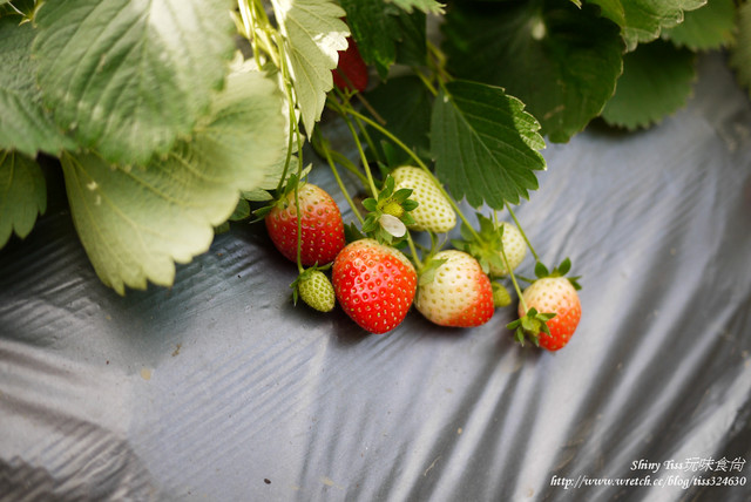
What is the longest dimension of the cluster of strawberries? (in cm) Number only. 12.2
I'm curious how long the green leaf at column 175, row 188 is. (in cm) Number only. 7.6
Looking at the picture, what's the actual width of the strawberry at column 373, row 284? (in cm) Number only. 3.4
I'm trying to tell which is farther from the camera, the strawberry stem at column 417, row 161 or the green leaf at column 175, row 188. strawberry stem
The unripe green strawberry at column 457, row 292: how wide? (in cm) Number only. 2.9
